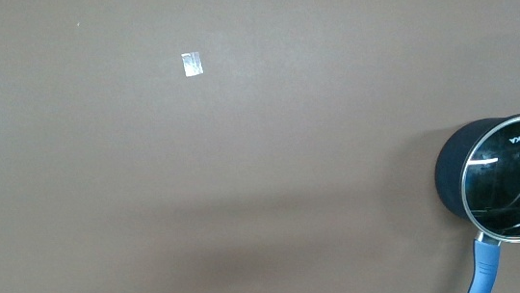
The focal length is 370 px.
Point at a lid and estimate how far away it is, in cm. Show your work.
Location: (513, 181)
Endpoints: (514, 118), (514, 241)
Span in the image = 241 - 118 = 123 px
True span ≈ 16.8 cm
Distance = focal length * true span / span in the image = 370 * 16.8 / 123 = 50.5 cm
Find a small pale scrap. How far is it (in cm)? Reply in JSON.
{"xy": [193, 64], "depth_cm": 52.6}
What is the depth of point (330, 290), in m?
0.606
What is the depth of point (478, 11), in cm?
52.3
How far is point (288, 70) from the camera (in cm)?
53.2
